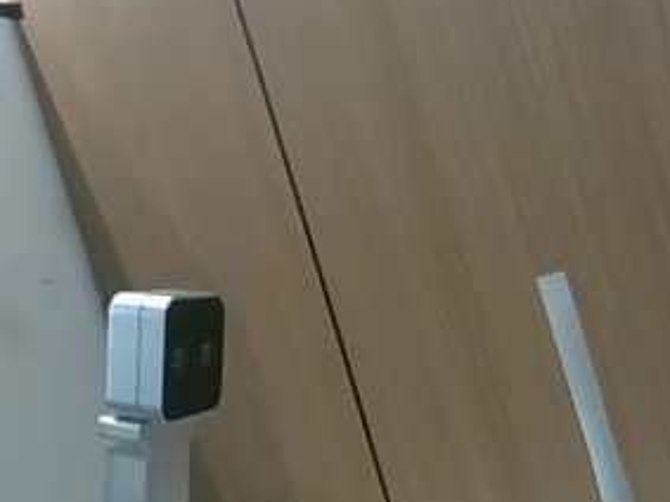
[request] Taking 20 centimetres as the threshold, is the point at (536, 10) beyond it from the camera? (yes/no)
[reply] Yes
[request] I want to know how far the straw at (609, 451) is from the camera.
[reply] 26.8 centimetres
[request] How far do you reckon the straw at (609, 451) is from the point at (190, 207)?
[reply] 58.8 centimetres
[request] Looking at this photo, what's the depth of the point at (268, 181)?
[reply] 72.1 centimetres
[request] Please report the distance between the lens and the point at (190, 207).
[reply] 81.1 centimetres
